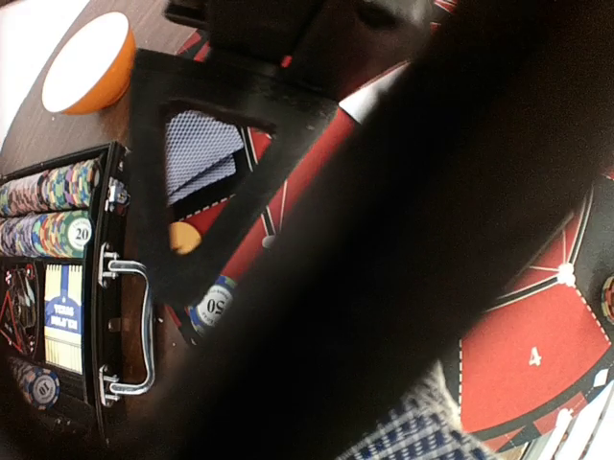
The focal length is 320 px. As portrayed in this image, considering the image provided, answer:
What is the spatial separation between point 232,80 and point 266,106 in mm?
13

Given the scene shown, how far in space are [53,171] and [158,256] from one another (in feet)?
0.81

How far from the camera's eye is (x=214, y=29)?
7.1 cm

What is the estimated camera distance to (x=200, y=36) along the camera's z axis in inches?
10.20

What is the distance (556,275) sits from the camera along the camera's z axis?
0.590ft

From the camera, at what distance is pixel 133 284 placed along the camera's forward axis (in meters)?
0.23

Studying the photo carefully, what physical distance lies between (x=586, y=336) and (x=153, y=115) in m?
0.28

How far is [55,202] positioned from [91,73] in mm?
120

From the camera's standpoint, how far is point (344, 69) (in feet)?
0.24

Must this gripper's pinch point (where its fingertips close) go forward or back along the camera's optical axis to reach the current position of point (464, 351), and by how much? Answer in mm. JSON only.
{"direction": "forward", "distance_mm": 90}

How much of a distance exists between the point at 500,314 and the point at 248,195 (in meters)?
0.18

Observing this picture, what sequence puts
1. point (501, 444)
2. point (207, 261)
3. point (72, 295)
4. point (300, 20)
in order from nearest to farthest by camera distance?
point (300, 20)
point (207, 261)
point (501, 444)
point (72, 295)

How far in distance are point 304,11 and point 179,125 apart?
208 mm

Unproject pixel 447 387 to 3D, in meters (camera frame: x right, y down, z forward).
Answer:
(0.085, 0.096, 0.182)

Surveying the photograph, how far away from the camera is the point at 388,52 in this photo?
0.06 metres

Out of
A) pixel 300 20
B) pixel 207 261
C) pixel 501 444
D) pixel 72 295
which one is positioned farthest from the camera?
pixel 72 295

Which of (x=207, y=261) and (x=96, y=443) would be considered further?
(x=96, y=443)

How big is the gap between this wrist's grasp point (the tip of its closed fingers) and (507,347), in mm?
153

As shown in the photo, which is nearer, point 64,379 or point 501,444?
point 501,444

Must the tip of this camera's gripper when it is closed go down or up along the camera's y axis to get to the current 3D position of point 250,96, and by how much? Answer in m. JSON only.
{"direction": "up", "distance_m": 0.094}

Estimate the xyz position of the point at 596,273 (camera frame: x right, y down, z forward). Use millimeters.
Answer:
(205, 25, 174)

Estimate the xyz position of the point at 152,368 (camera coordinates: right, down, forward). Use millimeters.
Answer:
(-123, 97, 208)

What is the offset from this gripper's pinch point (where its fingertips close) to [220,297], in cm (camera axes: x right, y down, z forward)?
(-5.9, -1.7, 9.5)

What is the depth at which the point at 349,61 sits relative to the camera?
69mm

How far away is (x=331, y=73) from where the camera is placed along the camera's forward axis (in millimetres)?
77

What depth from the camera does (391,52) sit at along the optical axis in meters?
0.06
